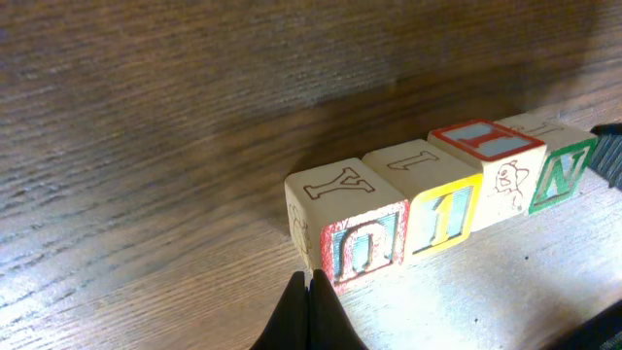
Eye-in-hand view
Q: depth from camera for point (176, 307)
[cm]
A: 11.7 centimeters
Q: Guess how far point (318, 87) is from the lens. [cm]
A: 10.0 centimeters
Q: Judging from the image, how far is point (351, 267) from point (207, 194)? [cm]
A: 5.1 centimeters
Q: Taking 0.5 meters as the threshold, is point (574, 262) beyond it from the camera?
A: Nope
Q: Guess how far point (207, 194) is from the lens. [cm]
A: 10.2 centimeters
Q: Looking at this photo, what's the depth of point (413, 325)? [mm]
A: 197 millimeters
